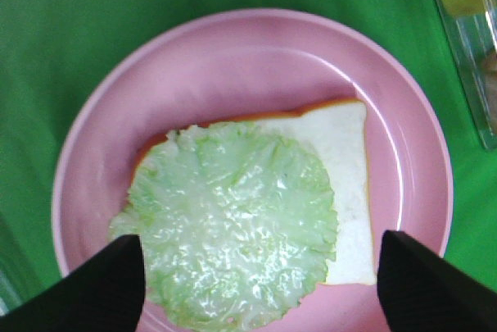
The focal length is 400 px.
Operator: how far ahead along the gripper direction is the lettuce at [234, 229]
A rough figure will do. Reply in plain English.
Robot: Around 83 millimetres forward.
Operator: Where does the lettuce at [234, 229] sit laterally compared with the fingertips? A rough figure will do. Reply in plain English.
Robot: 12 millimetres to the left, more or less.
